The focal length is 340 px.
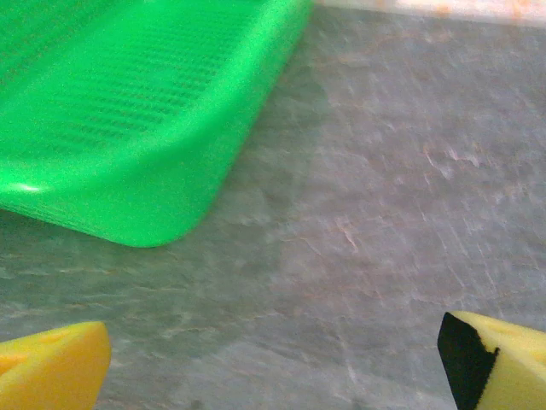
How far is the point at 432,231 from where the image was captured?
0.19m

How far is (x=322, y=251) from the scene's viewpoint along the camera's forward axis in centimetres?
18.6

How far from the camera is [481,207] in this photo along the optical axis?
20.1 cm

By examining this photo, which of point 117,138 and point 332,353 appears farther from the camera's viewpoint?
point 117,138

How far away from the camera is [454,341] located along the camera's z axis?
8.5 cm

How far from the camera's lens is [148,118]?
25.5 cm

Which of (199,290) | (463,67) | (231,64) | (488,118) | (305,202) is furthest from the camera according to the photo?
(463,67)

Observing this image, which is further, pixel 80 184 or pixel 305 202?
pixel 305 202

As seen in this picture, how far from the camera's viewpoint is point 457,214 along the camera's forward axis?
7.78 inches

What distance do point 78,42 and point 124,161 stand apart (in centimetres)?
29.8

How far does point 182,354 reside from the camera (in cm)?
15.5

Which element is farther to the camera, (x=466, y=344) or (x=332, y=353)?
(x=332, y=353)

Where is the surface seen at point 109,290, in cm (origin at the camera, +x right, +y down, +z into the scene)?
(-8.4, 4.5, 17.5)

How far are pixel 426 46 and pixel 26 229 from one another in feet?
1.18

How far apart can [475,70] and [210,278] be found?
11.25 inches

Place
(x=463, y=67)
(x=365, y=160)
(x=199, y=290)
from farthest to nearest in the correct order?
(x=463, y=67)
(x=365, y=160)
(x=199, y=290)

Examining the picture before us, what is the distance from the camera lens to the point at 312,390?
14.4cm

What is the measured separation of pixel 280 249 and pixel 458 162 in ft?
0.45

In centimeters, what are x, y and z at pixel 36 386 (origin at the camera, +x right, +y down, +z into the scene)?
(-4.7, 3.6, 6.7)

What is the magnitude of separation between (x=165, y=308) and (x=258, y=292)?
0.05 meters

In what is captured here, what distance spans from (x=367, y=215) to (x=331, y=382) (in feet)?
0.31

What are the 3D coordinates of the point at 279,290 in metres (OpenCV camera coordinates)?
(0.005, 0.044, 0.172)

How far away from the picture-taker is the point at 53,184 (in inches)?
3.67
